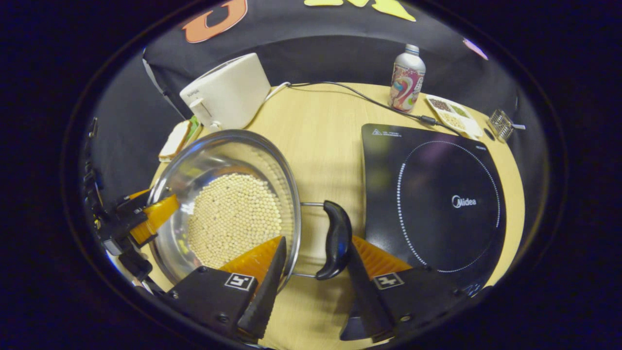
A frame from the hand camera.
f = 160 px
> Is the drink bottle at (407,78) more distant from the camera than 44 cm?
No.
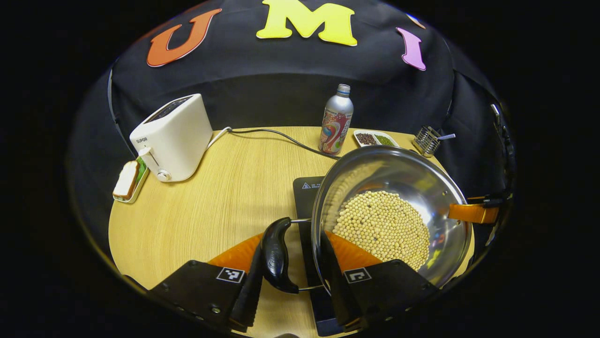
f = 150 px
> Is the black loop handles at (276,253) more distant from the camera than 6 cm?
Yes.
